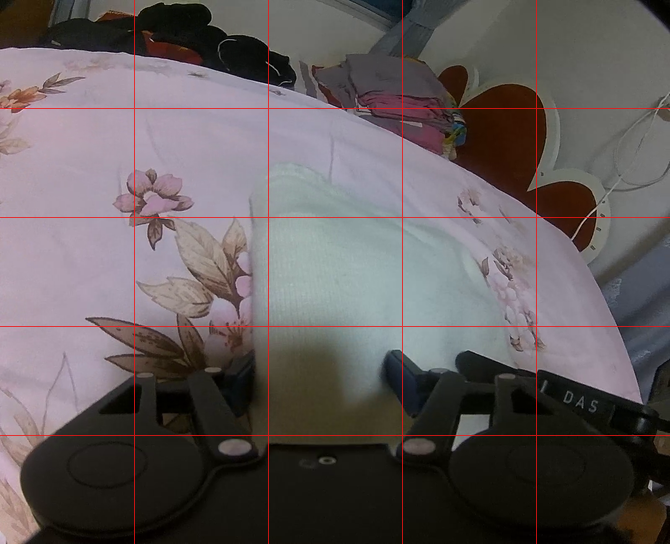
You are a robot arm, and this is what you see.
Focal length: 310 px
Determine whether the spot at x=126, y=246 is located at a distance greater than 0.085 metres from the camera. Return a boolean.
true
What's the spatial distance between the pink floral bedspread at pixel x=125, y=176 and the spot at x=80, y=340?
roughly 0.113 metres
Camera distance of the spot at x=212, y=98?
roughly 0.263 metres
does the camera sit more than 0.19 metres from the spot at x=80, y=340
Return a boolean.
false
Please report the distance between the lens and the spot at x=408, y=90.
roughly 1.163 metres
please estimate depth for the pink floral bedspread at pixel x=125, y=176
roughly 0.164 metres
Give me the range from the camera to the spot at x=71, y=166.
roughly 0.143 metres
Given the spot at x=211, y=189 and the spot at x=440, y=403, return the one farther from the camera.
the spot at x=211, y=189
